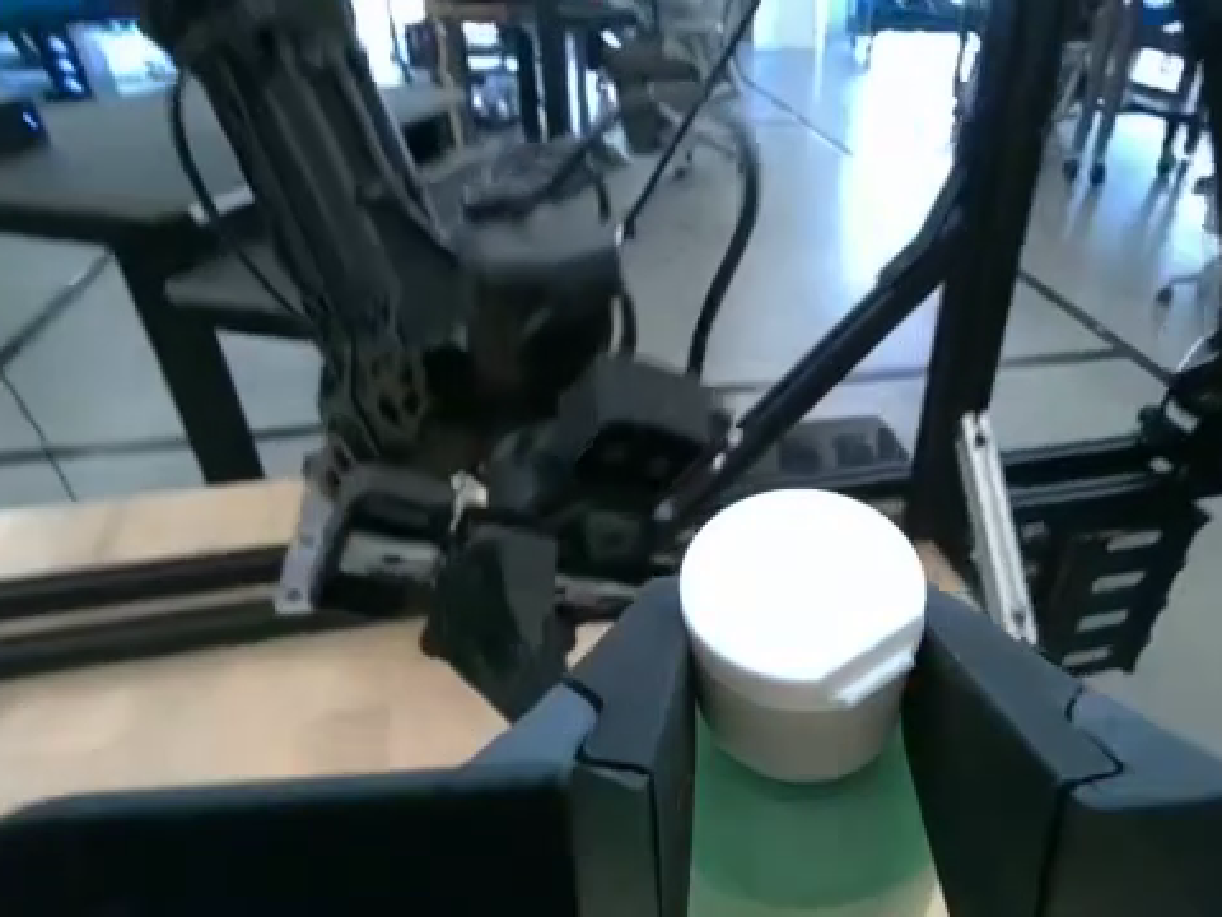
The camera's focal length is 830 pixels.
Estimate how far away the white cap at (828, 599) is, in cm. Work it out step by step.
Actual size ≈ 2.7 cm
Edge pixels: (681, 599), (925, 599)
Size in the image = 925 - 681 = 244 px
Distance = focal length × actual size / size in the image = 830 × 2.7 / 244 = 9.2 cm
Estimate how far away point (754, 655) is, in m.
0.085
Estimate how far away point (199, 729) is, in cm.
45.5
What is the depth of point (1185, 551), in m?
0.668
